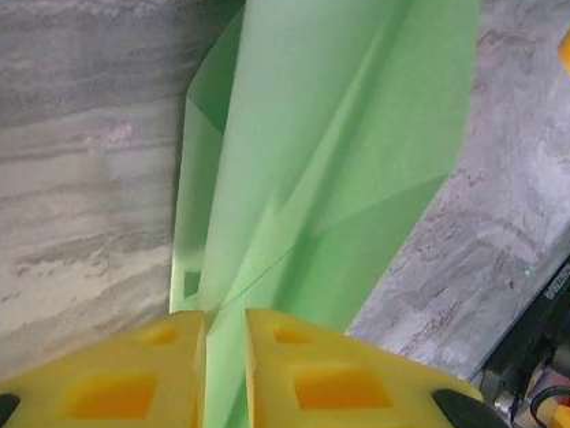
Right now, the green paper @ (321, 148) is 5 cm from the gripper tips.
